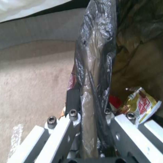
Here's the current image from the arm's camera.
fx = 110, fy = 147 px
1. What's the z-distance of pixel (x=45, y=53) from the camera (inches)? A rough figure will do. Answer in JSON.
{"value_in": 26}
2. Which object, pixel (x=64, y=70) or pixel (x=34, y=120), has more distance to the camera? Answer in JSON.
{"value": "pixel (x=64, y=70)"}
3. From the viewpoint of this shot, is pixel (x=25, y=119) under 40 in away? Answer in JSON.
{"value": true}
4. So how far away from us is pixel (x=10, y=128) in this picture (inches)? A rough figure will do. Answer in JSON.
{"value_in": 19}
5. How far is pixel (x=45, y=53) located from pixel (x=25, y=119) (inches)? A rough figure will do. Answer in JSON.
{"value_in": 12}
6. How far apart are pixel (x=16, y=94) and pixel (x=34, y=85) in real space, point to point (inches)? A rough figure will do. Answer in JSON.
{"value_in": 4}
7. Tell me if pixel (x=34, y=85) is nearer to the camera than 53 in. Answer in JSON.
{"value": true}
